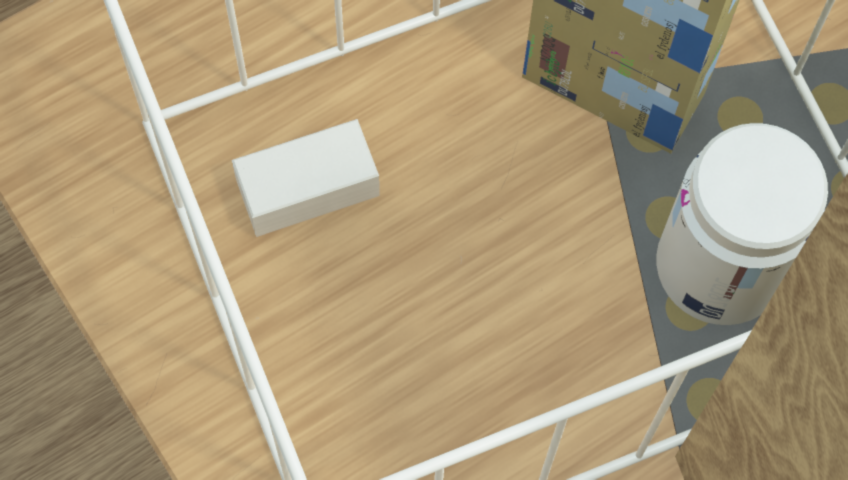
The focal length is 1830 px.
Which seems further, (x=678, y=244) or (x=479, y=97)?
(x=479, y=97)

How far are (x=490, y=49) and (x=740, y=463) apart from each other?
28.3cm

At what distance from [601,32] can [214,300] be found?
22.4 cm

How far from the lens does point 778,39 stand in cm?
93.2

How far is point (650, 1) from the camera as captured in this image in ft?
2.603

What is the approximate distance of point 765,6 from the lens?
939 mm

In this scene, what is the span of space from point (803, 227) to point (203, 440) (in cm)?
29.6

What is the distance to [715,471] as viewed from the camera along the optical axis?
2.608 feet

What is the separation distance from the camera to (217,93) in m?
0.918

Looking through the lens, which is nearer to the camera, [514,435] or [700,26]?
[514,435]

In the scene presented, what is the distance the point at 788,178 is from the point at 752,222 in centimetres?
2.6

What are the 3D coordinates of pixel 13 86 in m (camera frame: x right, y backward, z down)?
(-0.208, -0.927, -0.078)

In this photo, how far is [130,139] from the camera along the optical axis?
0.918 metres

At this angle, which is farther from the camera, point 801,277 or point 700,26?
point 700,26

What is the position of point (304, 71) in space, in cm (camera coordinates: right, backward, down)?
(-6.1, -93.2, -8.6)

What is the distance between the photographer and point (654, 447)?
85.9 centimetres

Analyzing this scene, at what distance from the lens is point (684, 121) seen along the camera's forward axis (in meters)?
0.890
